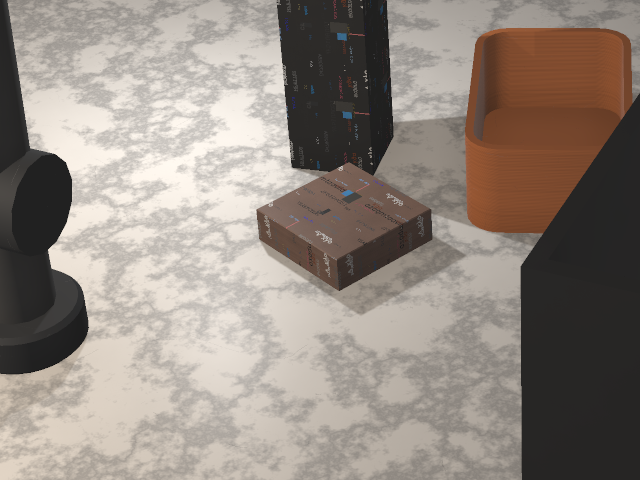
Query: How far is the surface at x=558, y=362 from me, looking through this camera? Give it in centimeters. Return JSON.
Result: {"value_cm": 111}
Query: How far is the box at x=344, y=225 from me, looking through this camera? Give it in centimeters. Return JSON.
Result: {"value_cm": 147}
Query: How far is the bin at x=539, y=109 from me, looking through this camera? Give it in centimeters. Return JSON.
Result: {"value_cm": 165}
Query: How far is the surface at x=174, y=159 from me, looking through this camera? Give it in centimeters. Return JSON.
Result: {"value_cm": 163}
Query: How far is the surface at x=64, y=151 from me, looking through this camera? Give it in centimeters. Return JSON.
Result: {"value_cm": 165}
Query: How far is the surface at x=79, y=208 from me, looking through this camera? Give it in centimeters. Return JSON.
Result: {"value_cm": 157}
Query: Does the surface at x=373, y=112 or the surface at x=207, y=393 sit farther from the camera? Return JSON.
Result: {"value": "surface at x=373, y=112"}
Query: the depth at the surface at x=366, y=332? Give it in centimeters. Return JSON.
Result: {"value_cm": 140}
